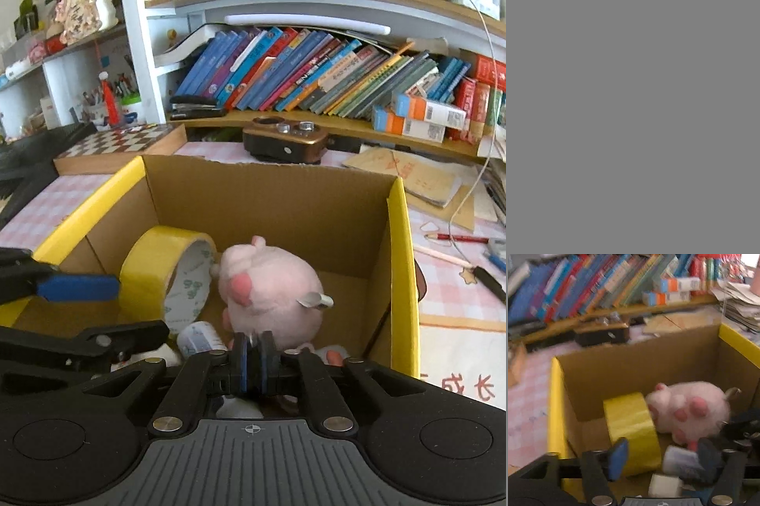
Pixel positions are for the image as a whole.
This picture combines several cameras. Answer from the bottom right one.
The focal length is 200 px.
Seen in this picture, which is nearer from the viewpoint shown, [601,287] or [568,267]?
[568,267]

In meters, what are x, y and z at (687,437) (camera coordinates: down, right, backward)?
(0.066, 0.061, -0.224)

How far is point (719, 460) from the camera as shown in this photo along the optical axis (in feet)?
0.284

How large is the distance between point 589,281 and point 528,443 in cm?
46.9

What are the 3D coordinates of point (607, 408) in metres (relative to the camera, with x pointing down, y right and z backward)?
(0.029, -0.027, -0.205)

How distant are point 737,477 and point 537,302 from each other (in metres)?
0.627

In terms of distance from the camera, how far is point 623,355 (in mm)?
253

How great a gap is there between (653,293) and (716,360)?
36.9 cm

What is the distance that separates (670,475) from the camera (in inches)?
8.01

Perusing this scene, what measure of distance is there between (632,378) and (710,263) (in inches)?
23.73

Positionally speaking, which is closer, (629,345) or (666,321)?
(629,345)

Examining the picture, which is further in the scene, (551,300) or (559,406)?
(551,300)

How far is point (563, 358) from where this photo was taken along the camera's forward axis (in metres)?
0.233

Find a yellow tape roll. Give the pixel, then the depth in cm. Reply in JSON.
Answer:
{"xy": [631, 427], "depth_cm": 18.6}

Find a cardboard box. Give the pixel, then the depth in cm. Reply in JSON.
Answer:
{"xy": [642, 365], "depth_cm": 26.8}

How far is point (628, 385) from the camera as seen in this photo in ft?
0.916

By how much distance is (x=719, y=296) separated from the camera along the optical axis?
0.529 m

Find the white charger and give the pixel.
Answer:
[665,486]

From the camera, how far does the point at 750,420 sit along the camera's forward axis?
0.146 metres

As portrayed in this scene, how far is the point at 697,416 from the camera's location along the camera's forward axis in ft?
0.674

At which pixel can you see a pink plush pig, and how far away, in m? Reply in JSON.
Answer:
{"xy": [691, 408], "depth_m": 0.207}
